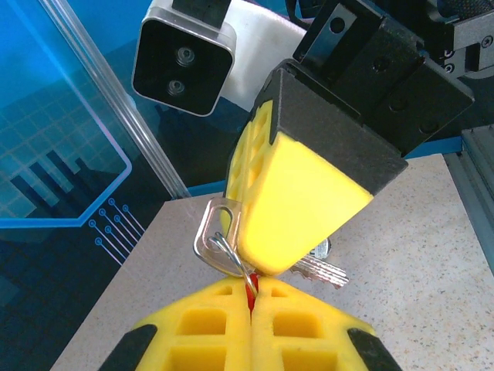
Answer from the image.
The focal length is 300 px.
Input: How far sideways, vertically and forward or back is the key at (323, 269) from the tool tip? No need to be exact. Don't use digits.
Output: Right: one inch, up: zero inches and forward: zero inches
